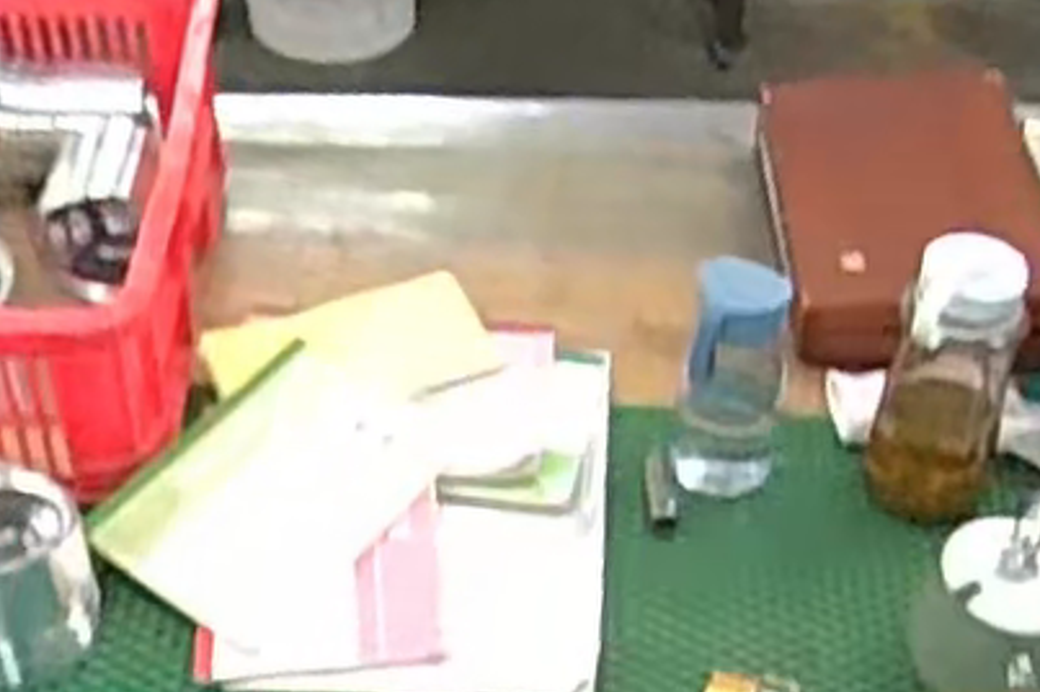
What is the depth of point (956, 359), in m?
0.94
